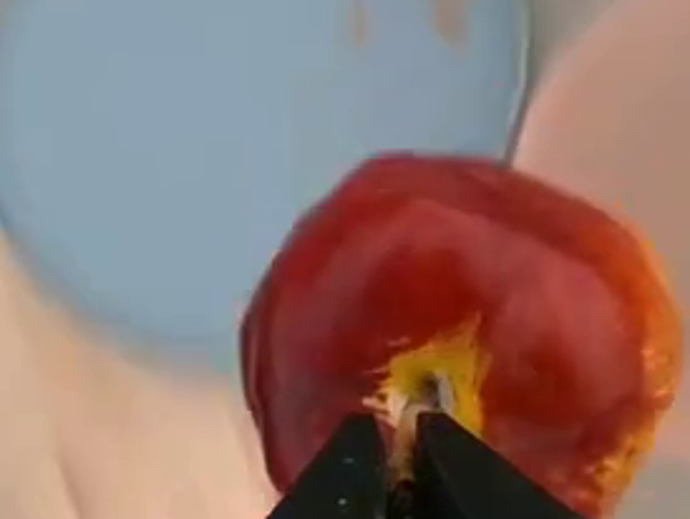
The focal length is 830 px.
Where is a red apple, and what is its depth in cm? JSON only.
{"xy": [459, 296], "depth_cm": 12.7}
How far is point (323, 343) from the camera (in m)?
0.13
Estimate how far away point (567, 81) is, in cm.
27.8
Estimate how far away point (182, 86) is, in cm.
38.3
